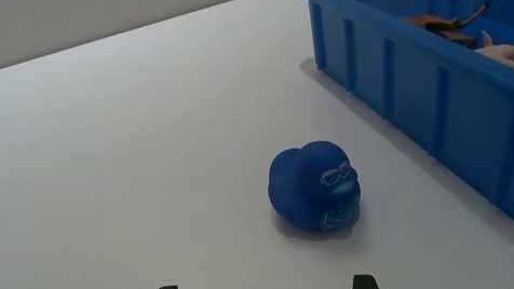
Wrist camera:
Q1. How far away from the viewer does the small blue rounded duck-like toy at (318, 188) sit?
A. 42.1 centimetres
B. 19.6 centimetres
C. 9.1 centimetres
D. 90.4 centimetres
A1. B

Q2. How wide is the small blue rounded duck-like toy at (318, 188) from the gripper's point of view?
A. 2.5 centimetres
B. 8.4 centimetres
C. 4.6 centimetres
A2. C

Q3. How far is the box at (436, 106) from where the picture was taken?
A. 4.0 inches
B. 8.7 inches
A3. B

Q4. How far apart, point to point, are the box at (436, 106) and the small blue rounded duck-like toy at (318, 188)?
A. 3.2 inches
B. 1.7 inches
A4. A

